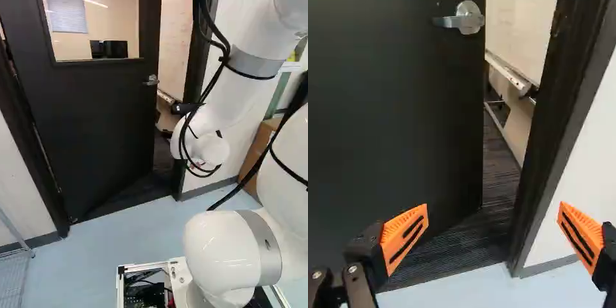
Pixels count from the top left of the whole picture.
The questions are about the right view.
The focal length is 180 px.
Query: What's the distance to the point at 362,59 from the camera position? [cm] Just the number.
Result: 49.8
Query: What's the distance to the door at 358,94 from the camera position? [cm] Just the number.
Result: 53.2
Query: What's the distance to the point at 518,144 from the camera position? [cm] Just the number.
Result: 154.9
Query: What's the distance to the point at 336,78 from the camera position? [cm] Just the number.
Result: 49.2
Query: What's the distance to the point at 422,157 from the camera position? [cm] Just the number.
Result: 73.3
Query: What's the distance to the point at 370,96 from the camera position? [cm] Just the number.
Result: 54.5
